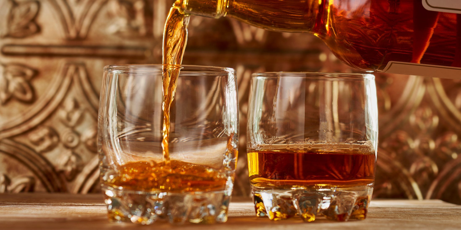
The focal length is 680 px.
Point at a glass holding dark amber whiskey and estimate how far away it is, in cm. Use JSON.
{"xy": [311, 144], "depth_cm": 41.6}
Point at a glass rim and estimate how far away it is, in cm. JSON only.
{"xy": [160, 65], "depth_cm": 39.9}
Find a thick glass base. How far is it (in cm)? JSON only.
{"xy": [166, 206], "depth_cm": 38.0}
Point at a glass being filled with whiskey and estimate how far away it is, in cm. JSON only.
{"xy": [167, 143], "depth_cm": 39.0}
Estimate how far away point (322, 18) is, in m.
0.444
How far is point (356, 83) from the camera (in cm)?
42.8
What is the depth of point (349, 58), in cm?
45.5
